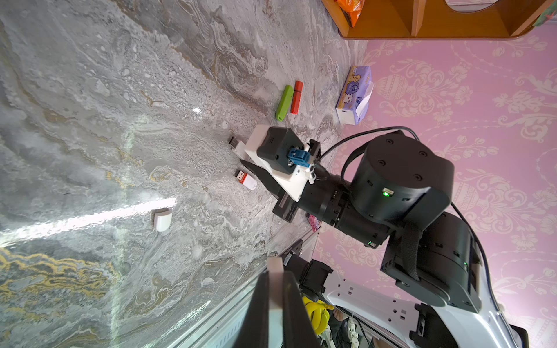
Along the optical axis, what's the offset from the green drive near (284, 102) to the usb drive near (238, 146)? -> approx. -64 mm
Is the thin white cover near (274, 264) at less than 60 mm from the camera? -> no
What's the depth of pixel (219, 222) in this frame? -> approx. 298 mm
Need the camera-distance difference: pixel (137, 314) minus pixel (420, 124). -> approx. -425 mm
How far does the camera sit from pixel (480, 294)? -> approx. 201 mm
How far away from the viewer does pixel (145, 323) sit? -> approx. 239 mm
